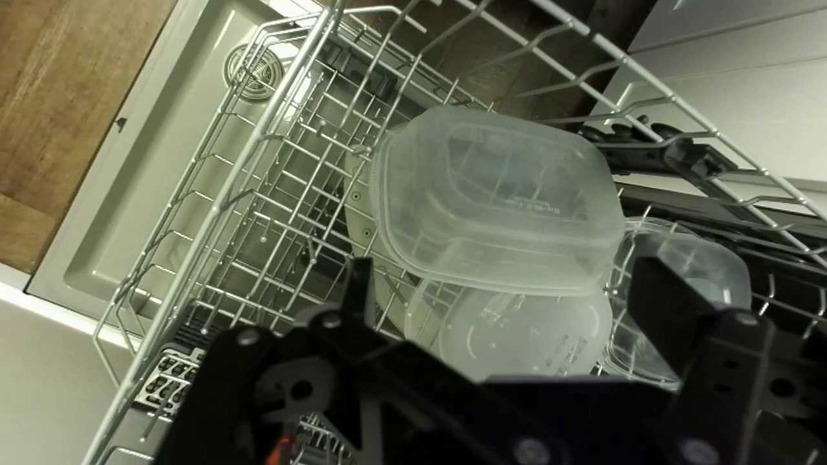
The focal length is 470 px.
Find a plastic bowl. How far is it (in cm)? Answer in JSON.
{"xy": [497, 194], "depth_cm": 34.7}
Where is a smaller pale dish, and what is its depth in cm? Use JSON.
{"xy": [524, 335], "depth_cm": 38.6}
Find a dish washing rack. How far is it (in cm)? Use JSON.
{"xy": [219, 205], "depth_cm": 27.0}
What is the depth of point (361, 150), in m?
0.431
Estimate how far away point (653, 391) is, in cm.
9.4
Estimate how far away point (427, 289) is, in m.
0.386
